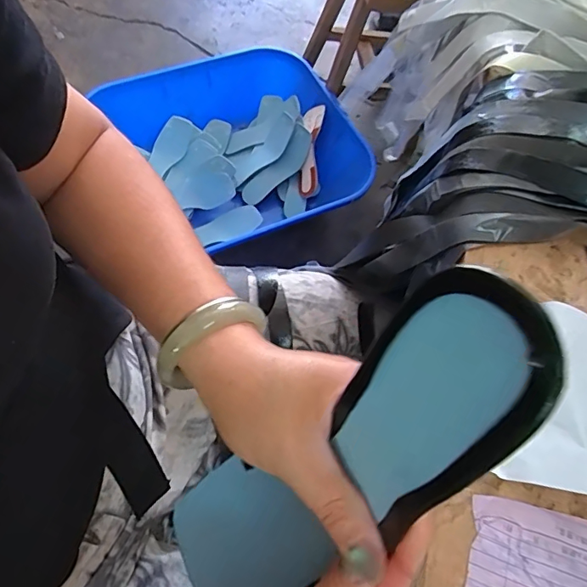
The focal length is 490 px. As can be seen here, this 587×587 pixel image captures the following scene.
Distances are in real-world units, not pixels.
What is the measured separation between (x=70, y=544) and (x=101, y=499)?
0.031m

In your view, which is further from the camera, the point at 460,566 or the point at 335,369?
the point at 460,566

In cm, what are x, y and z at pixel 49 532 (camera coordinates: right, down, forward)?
(-15.3, 15.0, 29.9)

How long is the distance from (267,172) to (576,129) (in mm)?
866

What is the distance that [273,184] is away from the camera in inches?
47.42

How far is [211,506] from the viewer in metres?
0.287

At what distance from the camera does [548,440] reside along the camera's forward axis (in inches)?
12.51

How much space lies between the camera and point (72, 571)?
1.000ft

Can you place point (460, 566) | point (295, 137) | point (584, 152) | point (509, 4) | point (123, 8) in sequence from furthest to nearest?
point (123, 8), point (295, 137), point (509, 4), point (584, 152), point (460, 566)

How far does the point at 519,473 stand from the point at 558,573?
5.6 cm

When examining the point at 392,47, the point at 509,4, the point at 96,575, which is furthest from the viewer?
the point at 392,47

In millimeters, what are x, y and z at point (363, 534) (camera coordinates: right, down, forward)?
(29, 102, 210)

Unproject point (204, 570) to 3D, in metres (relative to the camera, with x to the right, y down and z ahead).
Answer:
(-0.051, 0.157, 0.276)

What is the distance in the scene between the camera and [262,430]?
228mm

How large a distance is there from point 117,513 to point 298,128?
104.0cm

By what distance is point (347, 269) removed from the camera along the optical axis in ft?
1.813

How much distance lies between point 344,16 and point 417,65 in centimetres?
102.5

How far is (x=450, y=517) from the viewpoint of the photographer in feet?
0.984

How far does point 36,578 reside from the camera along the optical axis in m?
0.292

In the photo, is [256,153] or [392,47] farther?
[256,153]

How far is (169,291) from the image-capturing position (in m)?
0.290

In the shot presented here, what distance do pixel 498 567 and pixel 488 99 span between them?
0.376 meters

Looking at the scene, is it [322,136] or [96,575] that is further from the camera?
[322,136]
